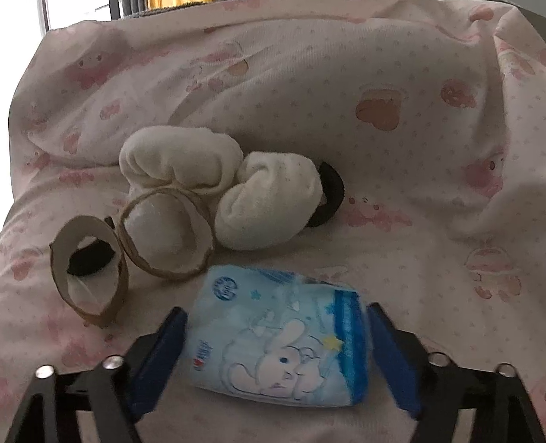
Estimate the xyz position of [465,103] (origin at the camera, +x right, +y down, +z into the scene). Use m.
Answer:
(0.131, -0.083, 0.133)

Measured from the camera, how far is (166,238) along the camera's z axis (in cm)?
12.5

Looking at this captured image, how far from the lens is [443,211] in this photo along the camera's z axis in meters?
0.167

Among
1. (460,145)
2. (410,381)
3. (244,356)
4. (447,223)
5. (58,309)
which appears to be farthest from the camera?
(447,223)

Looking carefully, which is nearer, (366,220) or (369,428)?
(369,428)

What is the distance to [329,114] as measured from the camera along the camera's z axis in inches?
6.28

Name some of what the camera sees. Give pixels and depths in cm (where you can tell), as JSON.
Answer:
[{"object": "blue tissue pack", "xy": [280, 346], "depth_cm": 9.5}, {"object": "black hair band", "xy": [330, 195]}]

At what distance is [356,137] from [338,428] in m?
0.166

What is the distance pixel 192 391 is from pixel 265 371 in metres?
0.036

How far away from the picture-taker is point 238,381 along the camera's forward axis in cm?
8.6

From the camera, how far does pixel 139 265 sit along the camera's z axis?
11.9cm

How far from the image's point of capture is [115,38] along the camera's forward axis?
0.681 ft

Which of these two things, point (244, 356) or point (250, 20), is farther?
point (250, 20)

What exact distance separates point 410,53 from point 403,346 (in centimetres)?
16.7

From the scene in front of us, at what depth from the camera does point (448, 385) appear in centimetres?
5.3

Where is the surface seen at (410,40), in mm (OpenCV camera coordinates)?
(89, -120, 126)

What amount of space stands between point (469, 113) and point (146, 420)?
252 millimetres

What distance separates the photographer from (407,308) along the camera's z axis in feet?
0.372
